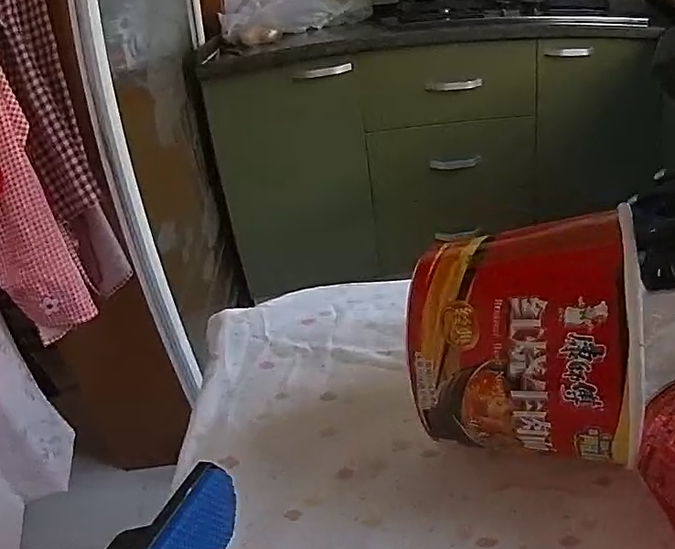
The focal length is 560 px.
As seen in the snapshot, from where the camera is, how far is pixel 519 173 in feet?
4.863

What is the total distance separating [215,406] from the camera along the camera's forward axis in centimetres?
34.6

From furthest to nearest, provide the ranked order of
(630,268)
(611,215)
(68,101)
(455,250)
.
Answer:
(68,101) > (455,250) > (611,215) > (630,268)

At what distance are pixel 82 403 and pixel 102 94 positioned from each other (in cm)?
77.0

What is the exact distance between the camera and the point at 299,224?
155.1 centimetres

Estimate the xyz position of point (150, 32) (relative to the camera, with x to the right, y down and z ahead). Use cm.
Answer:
(-41.2, -50.3, 106.6)

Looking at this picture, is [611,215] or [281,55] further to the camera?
[281,55]

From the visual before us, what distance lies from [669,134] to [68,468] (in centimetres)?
170.3

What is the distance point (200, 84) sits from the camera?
1339 mm

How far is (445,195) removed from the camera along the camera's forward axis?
4.965 ft

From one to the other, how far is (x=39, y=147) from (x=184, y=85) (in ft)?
1.760

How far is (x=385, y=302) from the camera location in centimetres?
39.7

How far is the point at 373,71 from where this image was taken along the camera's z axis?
1.350 m

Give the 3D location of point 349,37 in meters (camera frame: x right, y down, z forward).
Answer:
(0.010, -0.590, 1.327)

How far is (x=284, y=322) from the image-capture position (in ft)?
1.293

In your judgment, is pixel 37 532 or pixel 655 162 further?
pixel 655 162

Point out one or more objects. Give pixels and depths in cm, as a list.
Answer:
- red instant-noodle cup (519, 343): 22.4 cm

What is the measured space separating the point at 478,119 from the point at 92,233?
98.9cm
